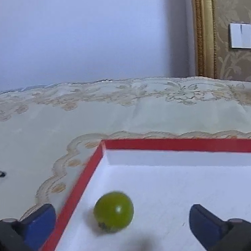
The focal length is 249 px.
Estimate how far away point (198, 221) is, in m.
0.124
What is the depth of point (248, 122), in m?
0.371
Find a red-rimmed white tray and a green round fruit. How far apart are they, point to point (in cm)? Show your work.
Red-rimmed white tray: at (213, 144), depth ≈ 26.9 cm
Green round fruit: at (113, 211), depth ≈ 20.0 cm
Gap in the image plane ≈ 12.3 cm
Depth gap = 26.9 - 20.0 = 6.9 cm
Total distance = √(gap in the image plane² + depth gap²) = √(12.3² + 6.9²) = 14.1 cm
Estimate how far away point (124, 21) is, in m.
0.823
